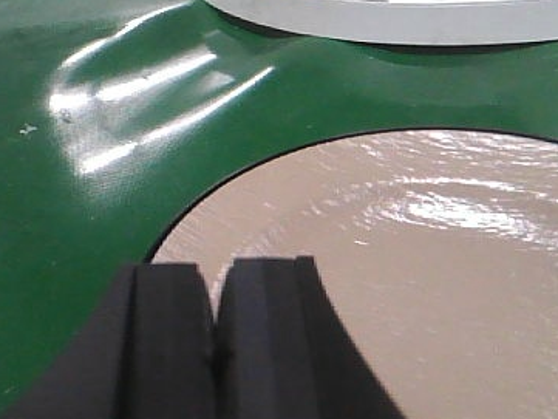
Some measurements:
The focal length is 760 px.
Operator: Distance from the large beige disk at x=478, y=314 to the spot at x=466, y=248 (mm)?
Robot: roughly 33 millimetres
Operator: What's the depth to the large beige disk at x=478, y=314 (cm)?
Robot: roughly 29.3 centimetres
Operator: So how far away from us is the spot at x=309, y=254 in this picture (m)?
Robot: roughly 0.317 metres
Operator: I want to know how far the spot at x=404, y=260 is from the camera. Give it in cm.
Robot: roughly 31.3 centimetres
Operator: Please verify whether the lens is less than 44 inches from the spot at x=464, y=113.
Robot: yes
